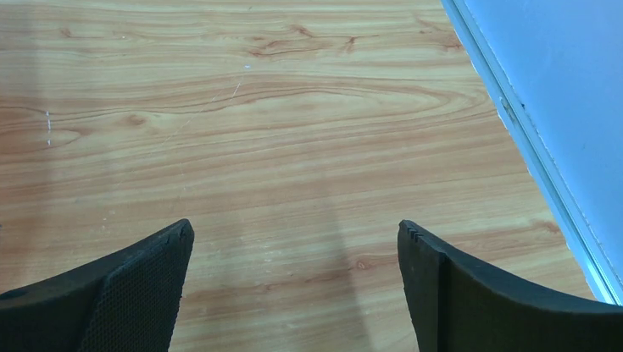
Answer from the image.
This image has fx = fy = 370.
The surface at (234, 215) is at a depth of 20.5cm.
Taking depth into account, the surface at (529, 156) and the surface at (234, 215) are 28.1cm apart.
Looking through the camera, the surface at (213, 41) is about 26.0cm away.
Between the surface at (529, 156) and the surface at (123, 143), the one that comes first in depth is the surface at (123, 143).
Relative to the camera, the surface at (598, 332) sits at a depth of 4.7cm.
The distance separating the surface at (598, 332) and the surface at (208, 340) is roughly 16.6cm.
